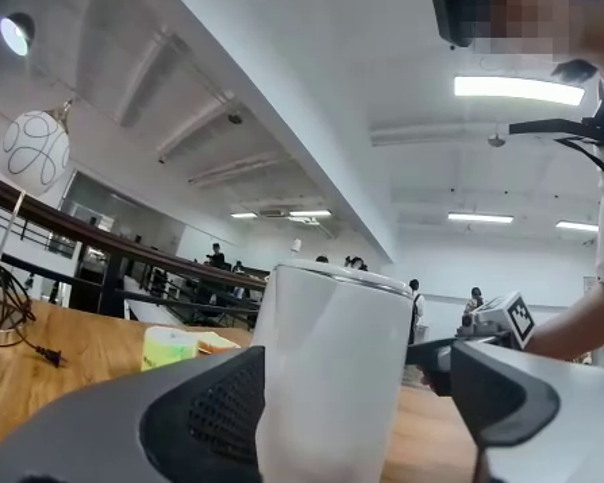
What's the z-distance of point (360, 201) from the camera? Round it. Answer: Depth: 109 inches.
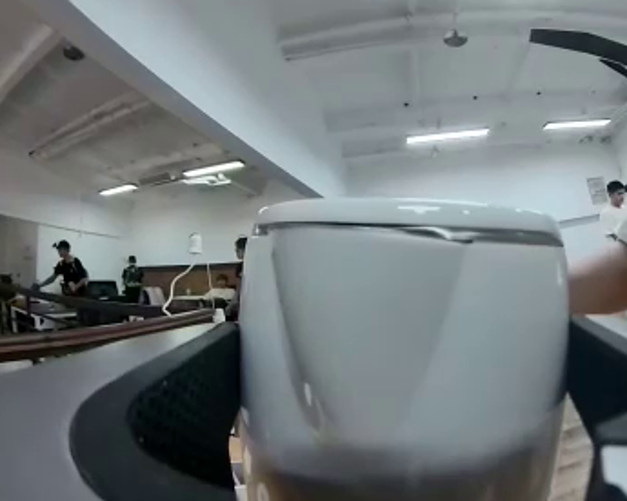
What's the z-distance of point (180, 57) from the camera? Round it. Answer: Depth: 54 inches.
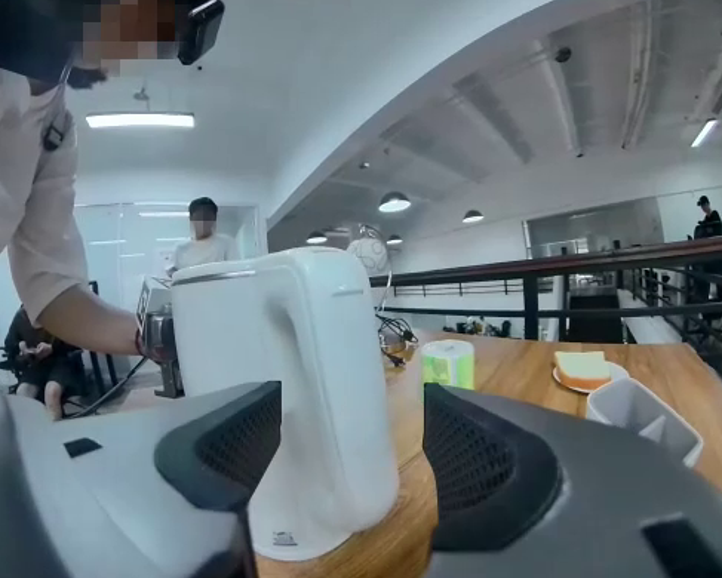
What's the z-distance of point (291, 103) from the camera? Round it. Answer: Depth: 94 inches.
